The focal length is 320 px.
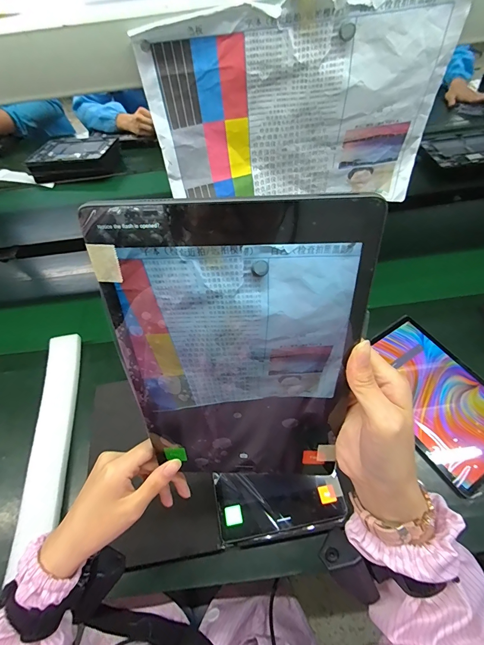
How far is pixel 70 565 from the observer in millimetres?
276

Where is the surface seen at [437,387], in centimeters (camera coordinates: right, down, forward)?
(33.3, 11.2, 55.3)

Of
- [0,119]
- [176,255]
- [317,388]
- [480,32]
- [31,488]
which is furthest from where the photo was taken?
[0,119]

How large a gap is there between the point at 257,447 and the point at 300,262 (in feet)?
1.196

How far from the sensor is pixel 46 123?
4.348 ft

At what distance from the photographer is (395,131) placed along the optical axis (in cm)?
36.4

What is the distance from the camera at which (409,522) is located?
0.779ft

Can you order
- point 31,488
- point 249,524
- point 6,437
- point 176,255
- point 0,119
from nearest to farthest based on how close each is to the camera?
point 176,255 < point 249,524 < point 31,488 < point 6,437 < point 0,119

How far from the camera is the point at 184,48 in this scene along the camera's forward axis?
0.954 feet

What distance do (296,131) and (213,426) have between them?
407mm

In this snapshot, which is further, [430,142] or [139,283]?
[430,142]

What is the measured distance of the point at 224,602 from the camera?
0.487 meters

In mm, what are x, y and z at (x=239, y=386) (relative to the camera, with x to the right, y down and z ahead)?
(-2, 49, 250)

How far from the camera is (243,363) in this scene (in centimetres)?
23.7

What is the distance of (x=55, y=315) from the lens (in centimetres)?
71.4

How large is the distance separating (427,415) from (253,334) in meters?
0.450

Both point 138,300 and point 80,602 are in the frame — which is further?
point 80,602

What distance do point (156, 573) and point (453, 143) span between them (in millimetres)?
1236

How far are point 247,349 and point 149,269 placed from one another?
85 mm

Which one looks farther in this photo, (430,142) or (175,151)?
(430,142)

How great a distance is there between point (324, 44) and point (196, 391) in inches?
12.96

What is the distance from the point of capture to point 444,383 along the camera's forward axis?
0.556 m

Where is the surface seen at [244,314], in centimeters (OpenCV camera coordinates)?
(0.2, -0.6, 21.4)
